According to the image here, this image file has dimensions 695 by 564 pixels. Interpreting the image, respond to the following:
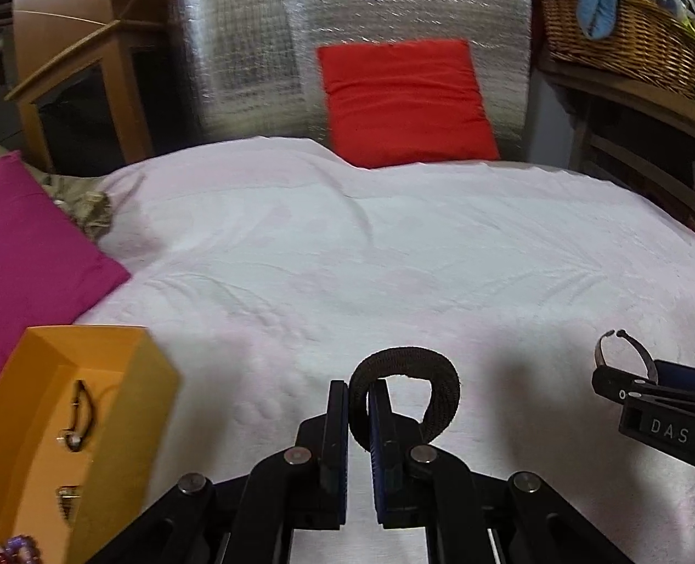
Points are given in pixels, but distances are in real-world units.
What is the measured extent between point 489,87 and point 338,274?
0.845m

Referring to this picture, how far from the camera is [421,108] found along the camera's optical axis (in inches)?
27.49

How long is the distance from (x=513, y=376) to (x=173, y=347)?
0.962ft

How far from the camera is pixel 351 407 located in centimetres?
11.7

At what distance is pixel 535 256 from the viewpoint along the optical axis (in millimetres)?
335

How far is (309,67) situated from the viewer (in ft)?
2.577

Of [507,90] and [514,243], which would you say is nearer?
[514,243]

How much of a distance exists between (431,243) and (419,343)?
0.152m

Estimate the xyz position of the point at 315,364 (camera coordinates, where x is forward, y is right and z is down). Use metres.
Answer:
(0.258, -0.025, 0.064)

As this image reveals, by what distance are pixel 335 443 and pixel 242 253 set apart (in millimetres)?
363

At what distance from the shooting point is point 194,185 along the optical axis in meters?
0.495

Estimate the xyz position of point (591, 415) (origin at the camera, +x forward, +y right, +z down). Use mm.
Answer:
(184, 178, 94)

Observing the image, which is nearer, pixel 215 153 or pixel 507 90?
pixel 215 153

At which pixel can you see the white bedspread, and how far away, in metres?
(353,256), 0.364 metres

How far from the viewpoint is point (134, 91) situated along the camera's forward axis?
0.606m

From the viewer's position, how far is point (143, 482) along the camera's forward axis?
17.3 cm

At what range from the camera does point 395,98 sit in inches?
27.66

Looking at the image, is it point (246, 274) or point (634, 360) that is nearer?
point (634, 360)

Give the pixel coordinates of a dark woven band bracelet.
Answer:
[411, 393]
